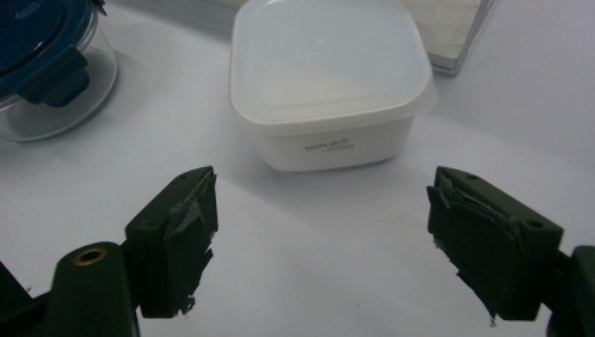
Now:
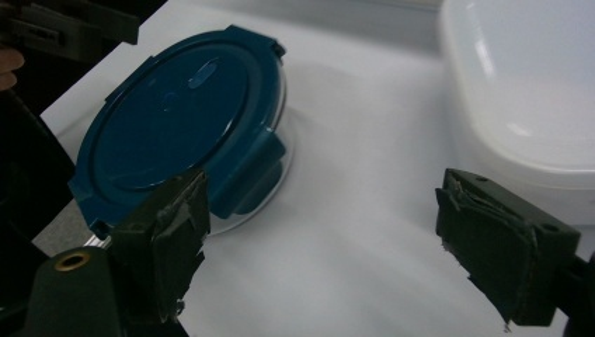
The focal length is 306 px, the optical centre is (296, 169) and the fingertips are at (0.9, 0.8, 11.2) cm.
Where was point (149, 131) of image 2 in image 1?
out of view
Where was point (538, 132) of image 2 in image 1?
[280, 101]
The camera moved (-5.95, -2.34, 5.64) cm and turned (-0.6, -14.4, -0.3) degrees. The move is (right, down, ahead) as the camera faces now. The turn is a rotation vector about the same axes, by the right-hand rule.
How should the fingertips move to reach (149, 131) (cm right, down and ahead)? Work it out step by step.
In image 1: out of view, so can't triangulate
Depth by eye ≈ 18.6 cm
Right of the camera = (x − centre x) × depth / focal length = (149 − 296) × 18.6 / 306 = -8.9 cm
Down from the camera = (y − centre y) × depth / focal length = (131 − 169) × 18.6 / 306 = -2.3 cm
From the fingertips = (right, down, depth) − fingertips = (-8.9, -2.3, 18.6) − (0.9, 0.8, 11.2) = (-9.8, -3.1, 7.4) cm
Would the fingertips close on that exact spot? no
